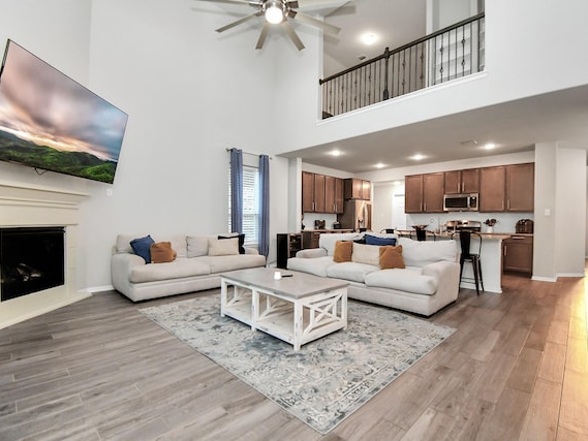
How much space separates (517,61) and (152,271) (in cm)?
540

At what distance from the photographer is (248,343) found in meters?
2.63

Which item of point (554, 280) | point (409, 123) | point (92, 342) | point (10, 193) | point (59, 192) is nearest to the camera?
point (92, 342)

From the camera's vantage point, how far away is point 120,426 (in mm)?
1598

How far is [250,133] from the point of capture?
21.4 ft

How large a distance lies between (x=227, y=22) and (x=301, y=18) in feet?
9.83

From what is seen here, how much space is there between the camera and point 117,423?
5.30ft

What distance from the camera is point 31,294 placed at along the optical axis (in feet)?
11.3

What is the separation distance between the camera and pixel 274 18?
370cm

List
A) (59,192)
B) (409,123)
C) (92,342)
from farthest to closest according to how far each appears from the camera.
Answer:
(409,123), (59,192), (92,342)

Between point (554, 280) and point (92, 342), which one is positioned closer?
point (92, 342)

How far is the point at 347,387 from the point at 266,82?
21.8ft

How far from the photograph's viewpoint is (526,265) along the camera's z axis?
5.75 metres

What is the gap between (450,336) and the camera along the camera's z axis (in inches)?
109

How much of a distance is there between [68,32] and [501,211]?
835 centimetres

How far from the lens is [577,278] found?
18.7 ft

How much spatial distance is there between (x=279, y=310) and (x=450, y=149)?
16.6ft

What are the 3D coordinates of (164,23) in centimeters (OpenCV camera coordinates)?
(-228, -350, 522)

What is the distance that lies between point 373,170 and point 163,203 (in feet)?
19.9

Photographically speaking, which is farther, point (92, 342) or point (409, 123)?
point (409, 123)

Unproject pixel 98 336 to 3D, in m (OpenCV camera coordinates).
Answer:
(-1.86, 1.11, 2.83)

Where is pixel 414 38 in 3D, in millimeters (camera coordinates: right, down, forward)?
(2969, -4453, 6990)
